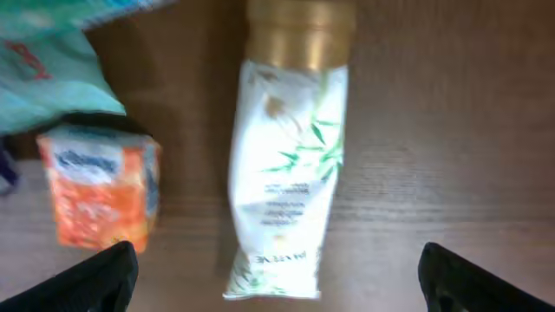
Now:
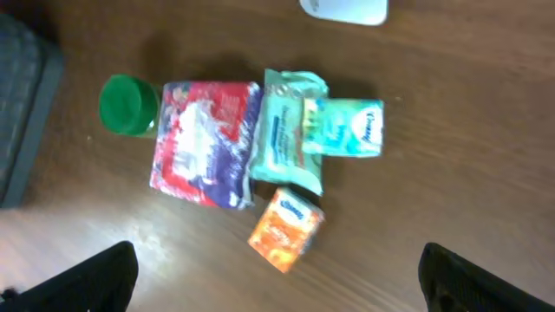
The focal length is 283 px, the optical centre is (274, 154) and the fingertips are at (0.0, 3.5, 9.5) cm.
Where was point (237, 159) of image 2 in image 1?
out of view
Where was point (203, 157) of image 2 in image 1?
out of view
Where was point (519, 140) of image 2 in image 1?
out of view
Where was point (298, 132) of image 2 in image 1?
out of view
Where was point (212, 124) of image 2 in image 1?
out of view
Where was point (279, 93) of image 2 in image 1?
out of view
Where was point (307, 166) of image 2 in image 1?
[62, 72]
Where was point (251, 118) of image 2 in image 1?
out of view
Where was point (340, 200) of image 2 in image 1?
[168, 102]
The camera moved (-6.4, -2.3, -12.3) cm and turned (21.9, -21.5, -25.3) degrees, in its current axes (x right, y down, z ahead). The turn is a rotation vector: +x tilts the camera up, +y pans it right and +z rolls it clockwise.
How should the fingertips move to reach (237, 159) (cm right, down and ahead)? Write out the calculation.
In image 1: out of view, so can't triangulate
Estimated depth: about 28.6 cm
Right of the camera = (x - centre x) * depth / focal length = (237 - 274) * 28.6 / 283 = -3.7 cm
Down from the camera = (y - centre y) * depth / focal length = (159 - 154) * 28.6 / 283 = 0.5 cm
From the fingertips = (right, down, depth) - fingertips = (-3.7, 0.5, 28.6) - (0.0, 3.5, 9.5) = (-3.7, -3.0, 19.1) cm
Is that point where the fingertips would close? no
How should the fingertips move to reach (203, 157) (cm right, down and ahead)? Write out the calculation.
In image 1: out of view, so can't triangulate
Estimated depth: about 29.2 cm
Right of the camera = (x - centre x) * depth / focal length = (203 - 274) * 29.2 / 283 = -7.3 cm
Down from the camera = (y - centre y) * depth / focal length = (157 - 154) * 29.2 / 283 = 0.3 cm
From the fingertips = (right, down, depth) - fingertips = (-7.3, 0.3, 29.2) - (0.0, 3.5, 9.5) = (-7.3, -3.2, 19.7) cm
Is that point where the fingertips would close? no
